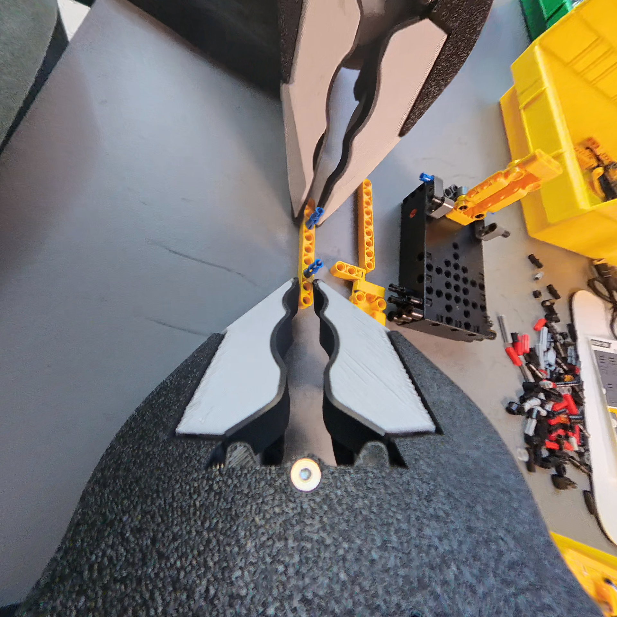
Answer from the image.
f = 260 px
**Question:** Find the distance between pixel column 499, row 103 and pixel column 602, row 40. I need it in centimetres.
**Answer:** 8.7cm

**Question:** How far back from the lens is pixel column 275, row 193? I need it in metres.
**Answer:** 0.165m

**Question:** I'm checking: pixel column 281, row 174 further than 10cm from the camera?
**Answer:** yes

